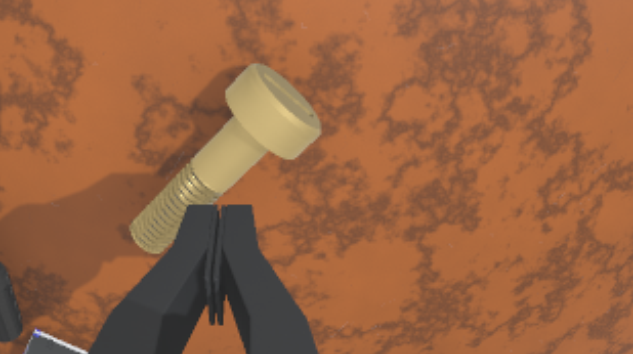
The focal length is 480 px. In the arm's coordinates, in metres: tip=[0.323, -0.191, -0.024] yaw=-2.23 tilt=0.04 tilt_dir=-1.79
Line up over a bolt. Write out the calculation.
Bolt: at (232, 150)
Going straight down, the gripper lands at: (225, 158)
Offset right in the image ≈ 0.003 m
Offset up in the image ≈ 0.003 m
Image right, in the arm's axes = (cos(yaw), sin(yaw)) = (cos(-2.23), sin(-2.23)) = (-0.612, -0.790)
Image up, in the arm's axes = (-sin(yaw), cos(yaw)) = (0.790, -0.612)
Move = offset right × image right + offset up × image up = 0.003 × (-0.612, -0.790) + 0.003 × (0.790, -0.612) = (0.001, -0.004) m
New position = tip + move = (0.323, -0.191) + (0.001, -0.004) = (0.324, -0.195) m
Length of the move = √(0.001² + (-0.004)²) = 0.004 m
Lined up to begin with (within 0.02 m)? 0.004 < 0.02, so yes
